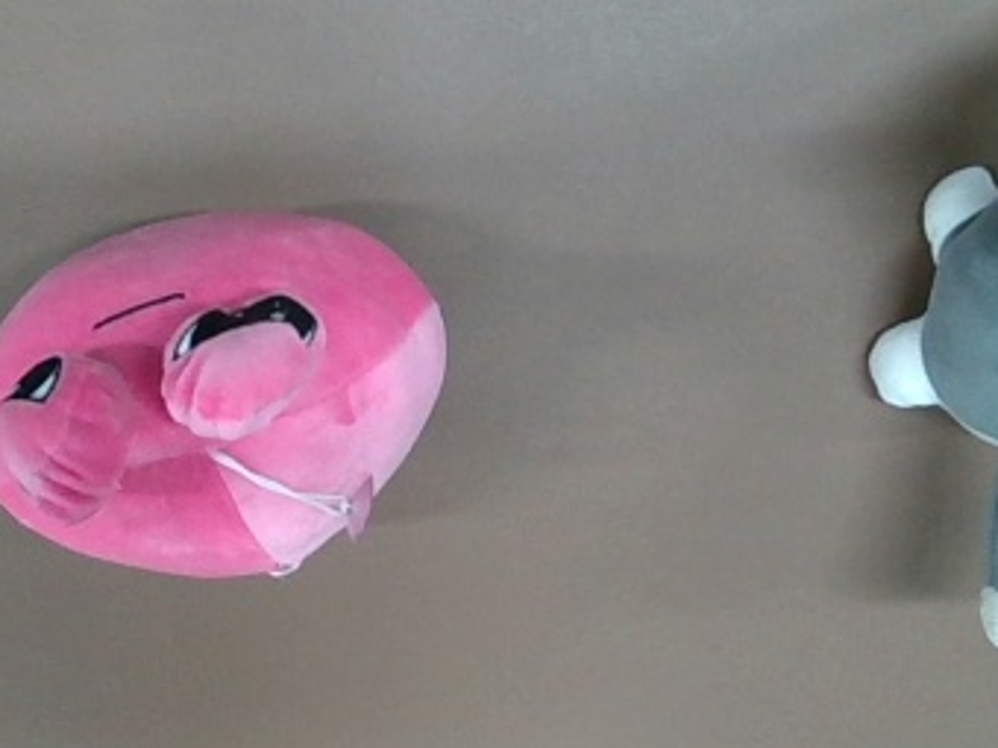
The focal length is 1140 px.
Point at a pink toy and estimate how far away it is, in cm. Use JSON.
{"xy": [204, 397], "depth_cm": 33.9}
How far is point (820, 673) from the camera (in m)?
0.580
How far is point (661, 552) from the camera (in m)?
0.561
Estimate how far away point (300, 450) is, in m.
0.399
